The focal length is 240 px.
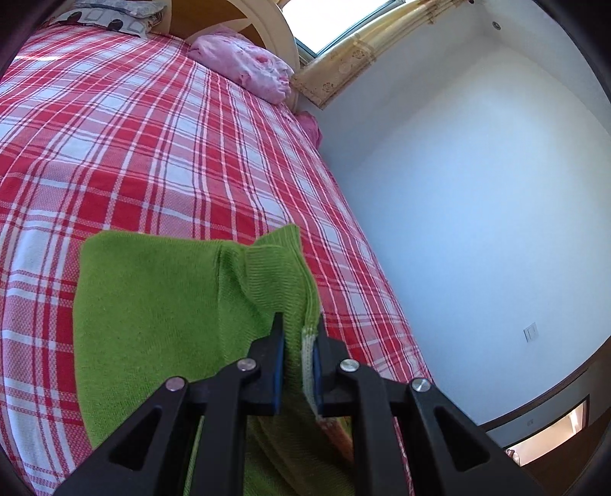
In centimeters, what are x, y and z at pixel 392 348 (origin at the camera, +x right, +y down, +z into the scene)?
(19.7, 18.5, 43.8)

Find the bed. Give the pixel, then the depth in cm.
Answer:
[153, 153], 26.3 cm

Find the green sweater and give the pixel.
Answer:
(153,305)

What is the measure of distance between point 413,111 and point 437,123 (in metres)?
0.236

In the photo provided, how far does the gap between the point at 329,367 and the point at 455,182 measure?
5.038 feet

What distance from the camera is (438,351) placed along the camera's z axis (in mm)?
1089

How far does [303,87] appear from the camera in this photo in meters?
1.219

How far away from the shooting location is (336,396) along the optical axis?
0.067 m

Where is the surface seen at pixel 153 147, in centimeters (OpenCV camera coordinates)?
(-21.6, -16.8, 26.8)

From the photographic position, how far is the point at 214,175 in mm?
339

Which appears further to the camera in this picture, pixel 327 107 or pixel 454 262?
pixel 327 107

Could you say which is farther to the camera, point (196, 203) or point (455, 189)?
point (455, 189)

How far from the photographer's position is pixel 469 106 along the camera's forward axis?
1067mm

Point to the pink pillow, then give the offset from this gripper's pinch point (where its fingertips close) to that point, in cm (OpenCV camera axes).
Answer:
[244,65], offset (-23.8, -90.0, 61.6)

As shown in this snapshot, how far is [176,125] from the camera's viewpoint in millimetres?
335

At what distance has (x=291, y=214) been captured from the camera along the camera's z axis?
433 millimetres

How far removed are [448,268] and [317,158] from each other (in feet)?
3.099

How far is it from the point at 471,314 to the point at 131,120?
1527 mm

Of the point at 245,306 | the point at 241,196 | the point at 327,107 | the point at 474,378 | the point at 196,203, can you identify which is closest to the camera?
the point at 245,306

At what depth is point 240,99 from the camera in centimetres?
66.5
